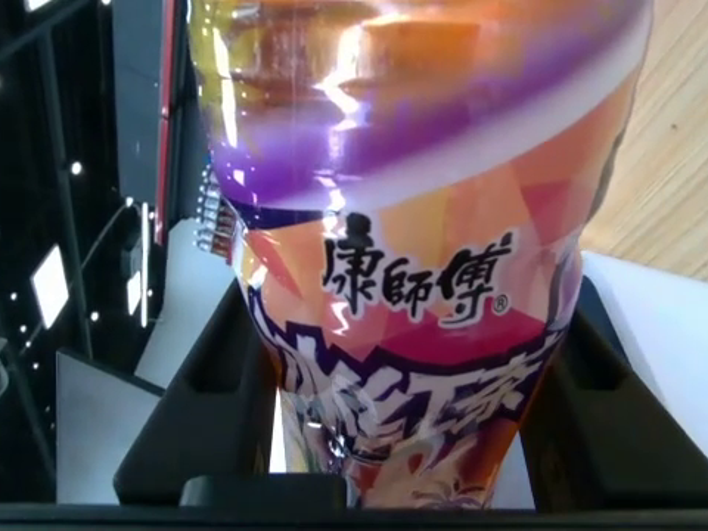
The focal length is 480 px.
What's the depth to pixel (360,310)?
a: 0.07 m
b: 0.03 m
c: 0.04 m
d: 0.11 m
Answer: a
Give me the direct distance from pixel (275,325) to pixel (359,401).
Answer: 0.02 m
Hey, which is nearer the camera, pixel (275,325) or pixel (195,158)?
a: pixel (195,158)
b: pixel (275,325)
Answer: b
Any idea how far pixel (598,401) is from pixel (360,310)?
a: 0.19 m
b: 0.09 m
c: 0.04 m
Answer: c
